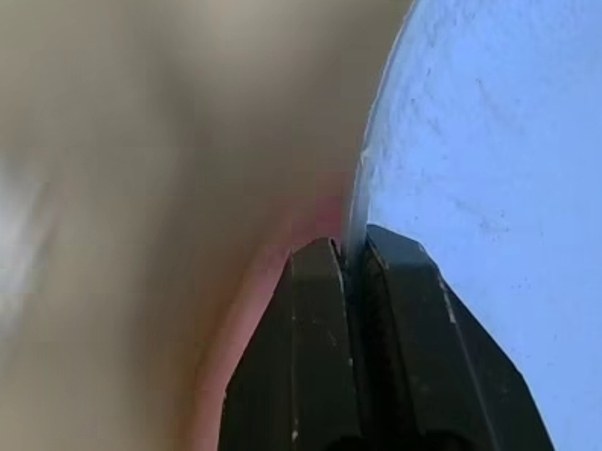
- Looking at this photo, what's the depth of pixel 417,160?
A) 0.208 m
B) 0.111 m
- B) 0.111 m
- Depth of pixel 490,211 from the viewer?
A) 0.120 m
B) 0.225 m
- A) 0.120 m
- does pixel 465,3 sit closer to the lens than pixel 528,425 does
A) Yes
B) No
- B) No
